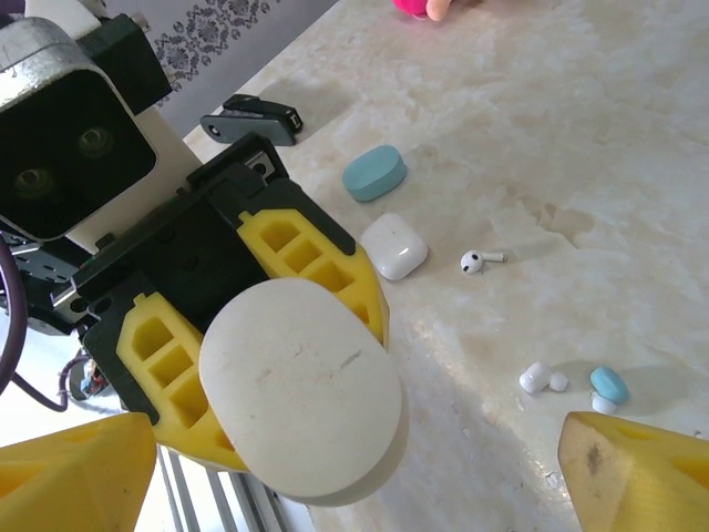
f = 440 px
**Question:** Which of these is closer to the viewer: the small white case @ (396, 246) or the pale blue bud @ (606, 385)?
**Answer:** pale blue bud

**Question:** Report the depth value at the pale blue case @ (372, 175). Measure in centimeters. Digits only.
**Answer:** 39.9

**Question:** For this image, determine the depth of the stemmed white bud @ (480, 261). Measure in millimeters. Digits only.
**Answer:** 321

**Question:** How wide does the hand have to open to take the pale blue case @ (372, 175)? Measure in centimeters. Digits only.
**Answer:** 5.6

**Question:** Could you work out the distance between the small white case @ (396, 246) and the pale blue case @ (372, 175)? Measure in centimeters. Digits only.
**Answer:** 8.4

